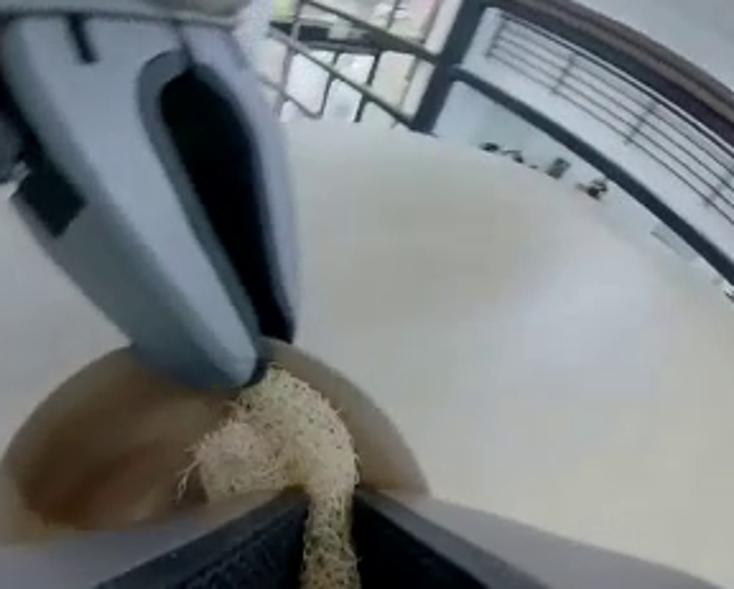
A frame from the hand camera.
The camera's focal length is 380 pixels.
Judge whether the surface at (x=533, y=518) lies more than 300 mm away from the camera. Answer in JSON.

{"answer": false}

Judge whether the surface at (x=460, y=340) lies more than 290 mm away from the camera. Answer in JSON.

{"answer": false}

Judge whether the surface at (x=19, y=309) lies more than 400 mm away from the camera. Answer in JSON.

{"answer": false}

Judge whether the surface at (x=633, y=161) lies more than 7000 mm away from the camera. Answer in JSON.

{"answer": false}

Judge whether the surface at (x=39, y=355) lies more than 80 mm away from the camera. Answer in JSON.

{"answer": true}

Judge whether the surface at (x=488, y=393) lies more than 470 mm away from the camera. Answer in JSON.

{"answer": false}

